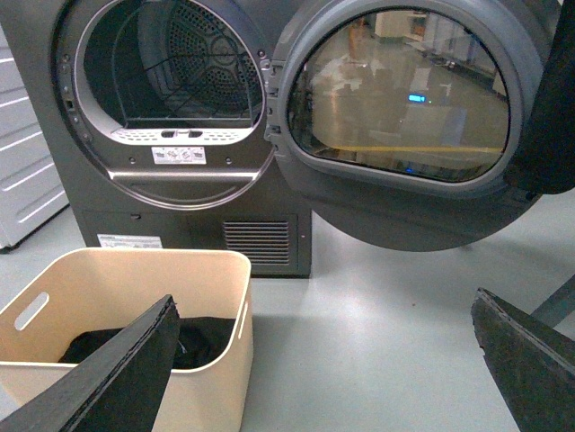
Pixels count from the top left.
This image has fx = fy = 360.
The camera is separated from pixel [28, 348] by 575 millimeters.
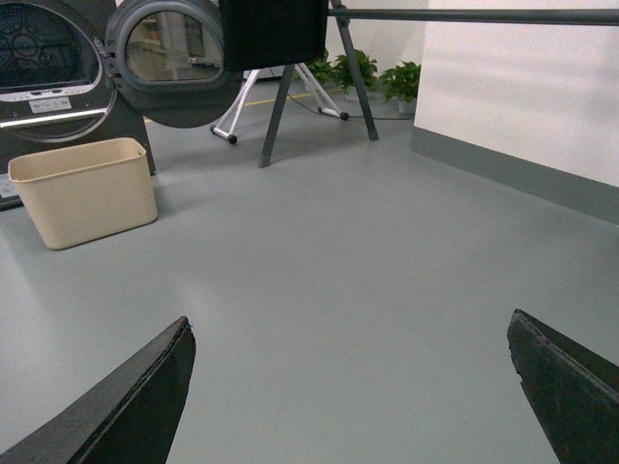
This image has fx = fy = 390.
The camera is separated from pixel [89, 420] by 65 millimeters.
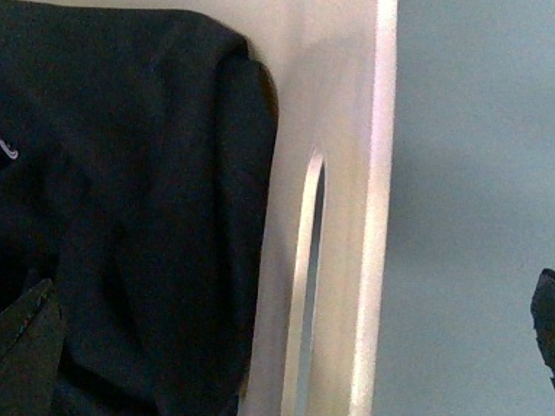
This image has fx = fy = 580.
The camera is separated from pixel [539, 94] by 336 millimeters.
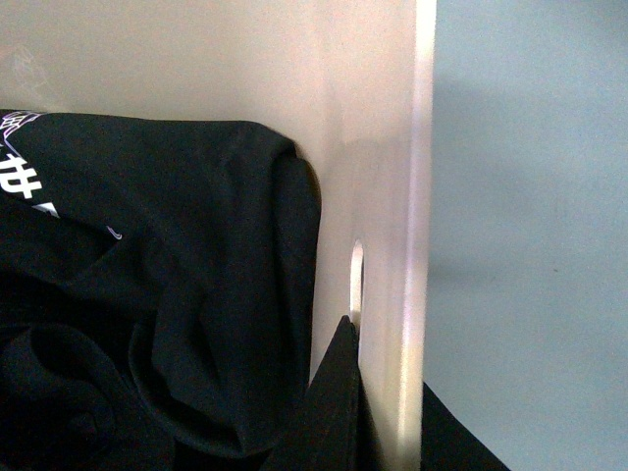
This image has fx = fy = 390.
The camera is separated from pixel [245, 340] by 181 millimeters.
